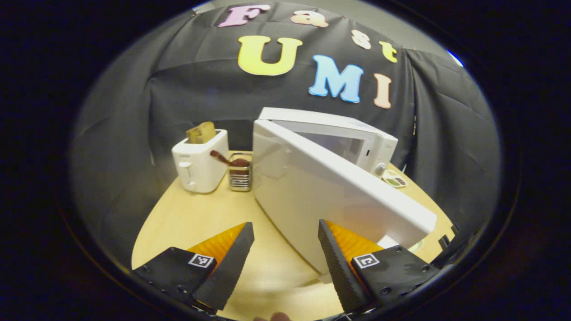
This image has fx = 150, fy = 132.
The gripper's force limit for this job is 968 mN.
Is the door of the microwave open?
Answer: Yes, the microwave door is open.
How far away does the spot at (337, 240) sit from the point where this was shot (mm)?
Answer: 97 mm.
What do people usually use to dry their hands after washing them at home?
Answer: A towel
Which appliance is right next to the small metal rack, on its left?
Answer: The toaster
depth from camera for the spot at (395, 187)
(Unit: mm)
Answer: 529 mm.
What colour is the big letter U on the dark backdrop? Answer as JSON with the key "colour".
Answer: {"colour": "yellow"}
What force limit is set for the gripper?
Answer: 968 mN
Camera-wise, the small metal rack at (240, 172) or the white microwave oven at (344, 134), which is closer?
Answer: The white microwave oven.
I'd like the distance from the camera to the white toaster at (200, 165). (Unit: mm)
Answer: 370 mm.
